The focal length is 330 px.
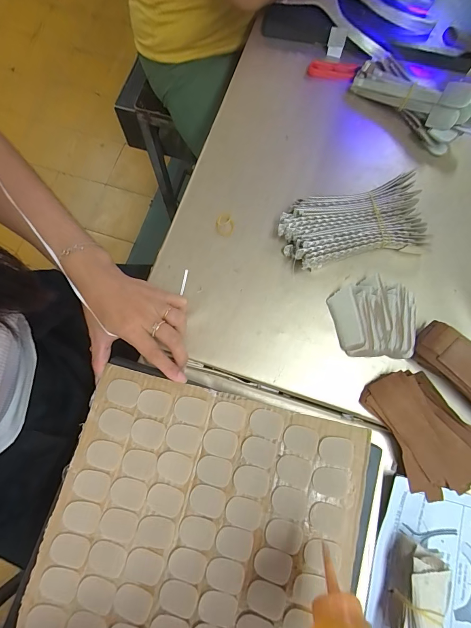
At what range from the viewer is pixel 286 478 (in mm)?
324

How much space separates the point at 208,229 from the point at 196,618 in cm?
40.5

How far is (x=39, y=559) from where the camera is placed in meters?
0.30

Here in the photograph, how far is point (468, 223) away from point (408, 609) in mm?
423

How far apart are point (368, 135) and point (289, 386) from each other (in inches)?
14.14

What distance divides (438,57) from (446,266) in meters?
0.32

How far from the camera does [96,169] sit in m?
1.36

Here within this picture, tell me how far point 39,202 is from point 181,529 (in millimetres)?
358

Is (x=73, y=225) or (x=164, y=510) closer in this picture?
(x=164, y=510)

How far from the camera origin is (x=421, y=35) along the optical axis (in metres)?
0.47

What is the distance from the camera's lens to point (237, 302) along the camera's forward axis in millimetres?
395

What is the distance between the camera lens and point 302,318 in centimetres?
38.8

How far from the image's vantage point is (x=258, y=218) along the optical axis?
425mm

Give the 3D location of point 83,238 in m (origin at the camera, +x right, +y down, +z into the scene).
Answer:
(-0.168, -0.083, 0.359)

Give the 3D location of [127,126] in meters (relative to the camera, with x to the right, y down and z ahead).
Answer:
(-0.274, -0.475, 0.822)

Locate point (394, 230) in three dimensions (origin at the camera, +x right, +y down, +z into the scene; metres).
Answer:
(0.188, -0.100, 0.386)

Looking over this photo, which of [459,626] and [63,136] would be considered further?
[63,136]

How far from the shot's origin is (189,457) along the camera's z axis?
1.079 feet

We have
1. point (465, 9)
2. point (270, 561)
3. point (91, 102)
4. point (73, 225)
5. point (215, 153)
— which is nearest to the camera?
point (270, 561)

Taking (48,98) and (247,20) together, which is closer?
(247,20)

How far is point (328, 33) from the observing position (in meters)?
0.47

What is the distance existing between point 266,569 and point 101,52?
179.8 cm

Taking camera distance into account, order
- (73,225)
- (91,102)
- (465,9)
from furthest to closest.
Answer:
1. (91,102)
2. (465,9)
3. (73,225)
